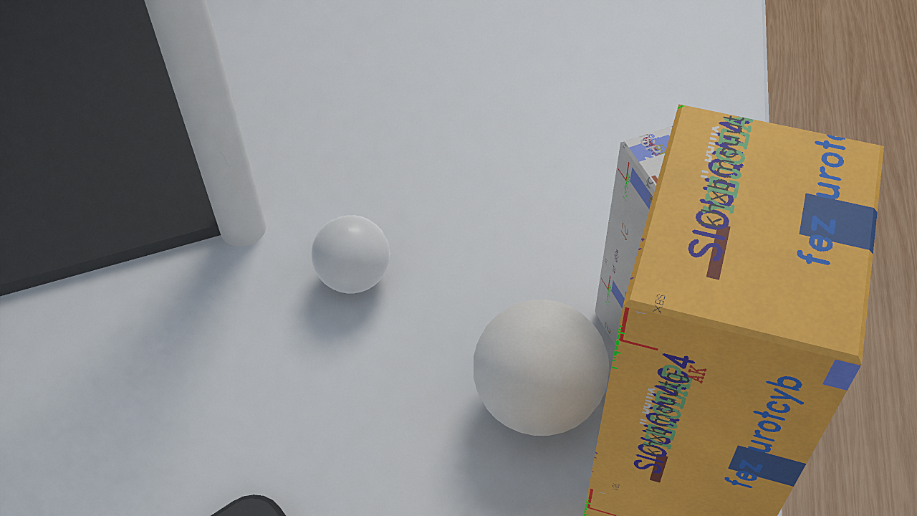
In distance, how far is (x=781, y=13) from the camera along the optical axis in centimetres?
150.0

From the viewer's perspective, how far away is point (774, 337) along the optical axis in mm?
152

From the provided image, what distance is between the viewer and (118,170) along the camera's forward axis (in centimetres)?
39.9

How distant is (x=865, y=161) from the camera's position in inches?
6.82

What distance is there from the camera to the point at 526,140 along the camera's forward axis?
413 millimetres

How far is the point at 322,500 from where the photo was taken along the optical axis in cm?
32.0

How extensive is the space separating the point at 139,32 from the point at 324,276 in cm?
17.0

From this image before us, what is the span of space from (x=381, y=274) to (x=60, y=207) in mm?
130

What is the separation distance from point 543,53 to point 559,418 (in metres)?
0.194

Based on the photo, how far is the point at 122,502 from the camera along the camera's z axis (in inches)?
12.66

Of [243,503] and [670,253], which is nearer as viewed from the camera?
[670,253]

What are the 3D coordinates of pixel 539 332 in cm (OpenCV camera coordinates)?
(2.4, 2.2, 30.6)

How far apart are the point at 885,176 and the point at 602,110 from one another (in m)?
1.007

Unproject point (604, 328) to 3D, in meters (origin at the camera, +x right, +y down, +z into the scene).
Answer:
(0.051, 0.025, 0.357)

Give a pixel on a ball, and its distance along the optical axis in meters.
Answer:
[350,254], 0.348 meters

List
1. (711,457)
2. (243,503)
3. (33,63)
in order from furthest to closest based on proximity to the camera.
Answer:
(33,63), (243,503), (711,457)

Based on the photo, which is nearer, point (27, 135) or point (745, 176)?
point (745, 176)

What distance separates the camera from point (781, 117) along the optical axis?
4.499 ft
